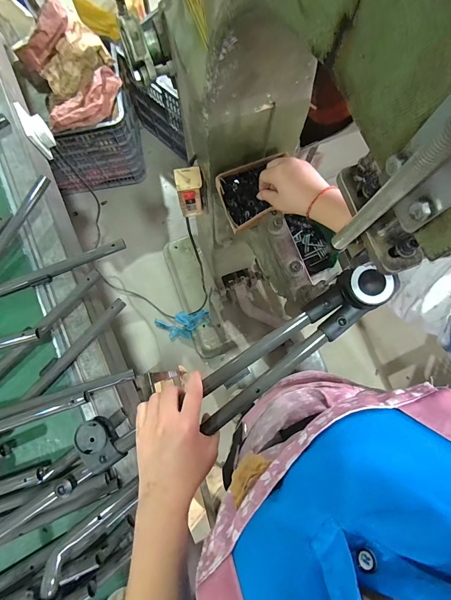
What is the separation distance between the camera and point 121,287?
140.6 cm

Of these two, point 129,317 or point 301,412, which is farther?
point 129,317

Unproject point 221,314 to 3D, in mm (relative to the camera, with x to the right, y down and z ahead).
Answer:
(-17, 62, 1304)

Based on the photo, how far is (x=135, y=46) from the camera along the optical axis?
1.515 ft

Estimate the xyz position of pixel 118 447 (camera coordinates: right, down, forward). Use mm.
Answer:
(-129, 178, 366)

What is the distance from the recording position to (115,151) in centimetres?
131.7

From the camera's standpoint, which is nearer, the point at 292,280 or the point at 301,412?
the point at 301,412

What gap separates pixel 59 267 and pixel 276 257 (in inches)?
15.13

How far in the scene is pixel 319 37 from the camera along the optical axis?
0.185 metres

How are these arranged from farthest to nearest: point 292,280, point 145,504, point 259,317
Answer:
1. point 259,317
2. point 292,280
3. point 145,504

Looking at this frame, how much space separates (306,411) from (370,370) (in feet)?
3.569

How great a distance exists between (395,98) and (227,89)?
0.278 metres

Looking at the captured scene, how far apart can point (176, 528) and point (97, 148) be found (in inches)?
55.73

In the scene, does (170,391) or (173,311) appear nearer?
(170,391)

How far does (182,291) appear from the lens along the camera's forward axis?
135.7cm

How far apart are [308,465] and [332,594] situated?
2.76 inches

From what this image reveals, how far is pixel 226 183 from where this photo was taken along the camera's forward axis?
19.83 inches

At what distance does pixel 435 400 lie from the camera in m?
0.222

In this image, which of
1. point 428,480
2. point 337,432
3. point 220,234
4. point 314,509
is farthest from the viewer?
point 220,234

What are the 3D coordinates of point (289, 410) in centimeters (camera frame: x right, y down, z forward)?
(9.1, 15.6, 43.2)

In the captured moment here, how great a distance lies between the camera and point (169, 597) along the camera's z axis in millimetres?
281

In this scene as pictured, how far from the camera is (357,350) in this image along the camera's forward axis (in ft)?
4.453

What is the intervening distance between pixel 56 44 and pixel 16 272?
1.049 m
